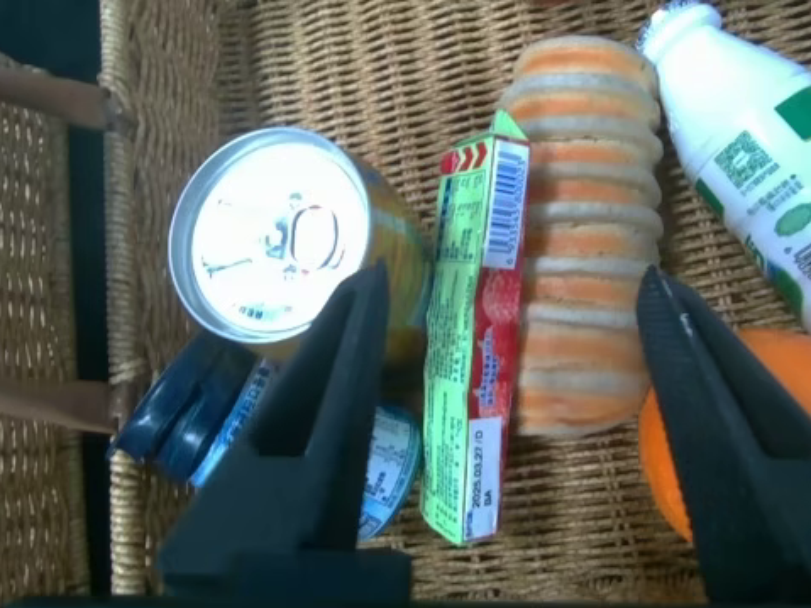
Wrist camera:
Q1. Teleop here, how wide is the Hi-Chew stick so I can set the jaws?
[1] 0.014 m
[2] 0.007 m
[3] 0.031 m
A1. [3] 0.031 m

Q2. how far the gold can at (273, 229) from the Hi-Chew stick at (476, 322)
[1] 0.115 m
[2] 0.065 m
A2. [2] 0.065 m

Q3. How long is the Hi-Chew stick at its longest point?
[1] 0.129 m
[2] 0.183 m
[3] 0.259 m
[4] 0.367 m
A3. [1] 0.129 m

